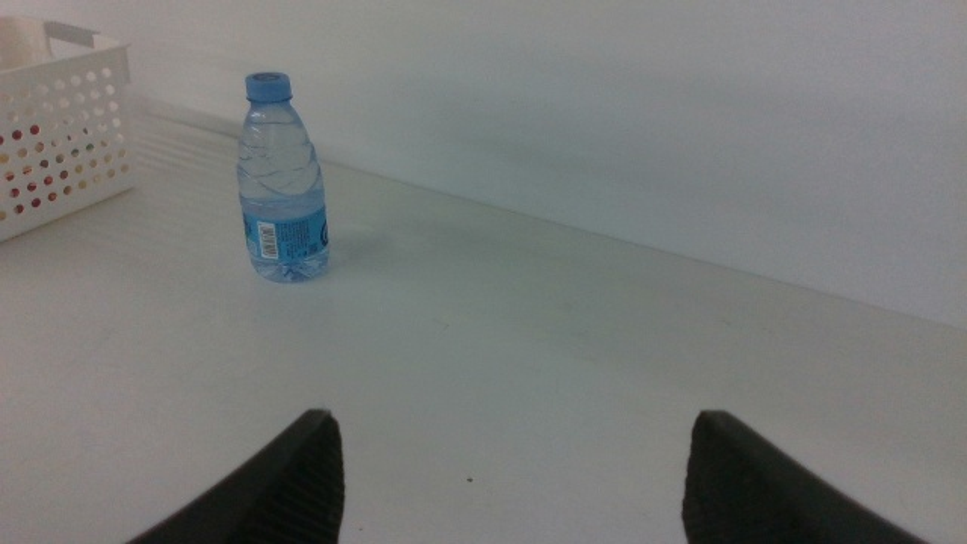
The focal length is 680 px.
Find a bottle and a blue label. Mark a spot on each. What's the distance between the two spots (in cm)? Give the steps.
Bottle: at (280, 171), depth: about 52.3 cm
Blue label: at (287, 241), depth: about 54.7 cm
Difference in the image plane: about 5.2 cm
Depth difference = 54.7 - 52.3 = 2.4 cm
Distance = sqrt(difference in the image plane^2 + depth difference^2) = sqrt(5.2^2 + 2.4^2) = 5.7 cm
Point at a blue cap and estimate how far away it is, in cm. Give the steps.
Pixel: (266, 85)
Edge pixels: (247, 87), (289, 87)
Size in the image = 289 - 247 = 42 px
Actual size: about 3.0 cm
Distance from the camera = focal length * actual size / size in the image = 680 * 3.0 / 42 = 48.6 cm
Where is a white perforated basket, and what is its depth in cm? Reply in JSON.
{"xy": [65, 133], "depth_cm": 61.3}
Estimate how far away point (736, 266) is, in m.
0.624
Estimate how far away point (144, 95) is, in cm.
89.1
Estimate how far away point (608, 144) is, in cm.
62.4
